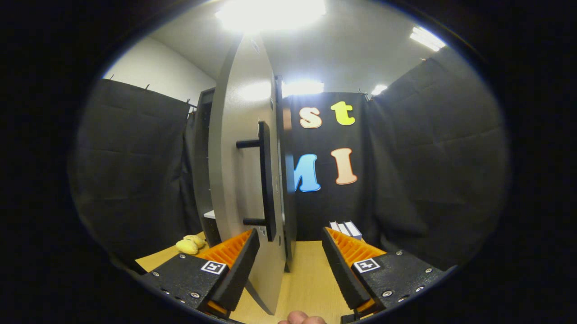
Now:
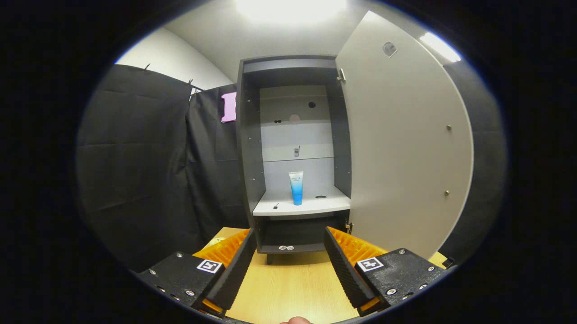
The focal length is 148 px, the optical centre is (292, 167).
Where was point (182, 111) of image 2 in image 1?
[180, 128]
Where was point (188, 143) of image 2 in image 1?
[183, 157]
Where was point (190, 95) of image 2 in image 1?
[188, 113]
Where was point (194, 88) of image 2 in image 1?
[191, 107]
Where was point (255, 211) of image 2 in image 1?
[206, 214]
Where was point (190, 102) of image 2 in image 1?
[187, 120]
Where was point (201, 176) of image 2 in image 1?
[191, 185]
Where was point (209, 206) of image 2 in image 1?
[196, 211]
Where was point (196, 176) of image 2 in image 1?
[188, 185]
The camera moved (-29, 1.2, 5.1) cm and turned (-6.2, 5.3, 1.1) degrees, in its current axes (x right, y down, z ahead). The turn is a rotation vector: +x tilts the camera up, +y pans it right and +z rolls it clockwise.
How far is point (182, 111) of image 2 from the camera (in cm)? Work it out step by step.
Same point in image 1: (180, 128)
Lens distortion: too large to triangulate
Depth by eye ≈ 86.9 cm
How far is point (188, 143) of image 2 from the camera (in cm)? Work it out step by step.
Same point in image 1: (183, 157)
Lens distortion: too large to triangulate
Depth by eye ≈ 90.7 cm
